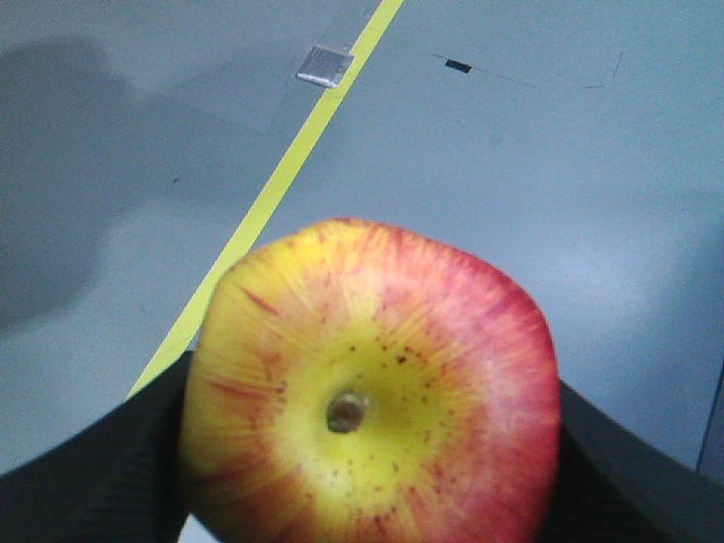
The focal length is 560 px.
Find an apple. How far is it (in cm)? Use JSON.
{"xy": [368, 390], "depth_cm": 9.0}
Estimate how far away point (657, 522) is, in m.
0.065
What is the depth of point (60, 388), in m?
1.133
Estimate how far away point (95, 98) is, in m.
1.462
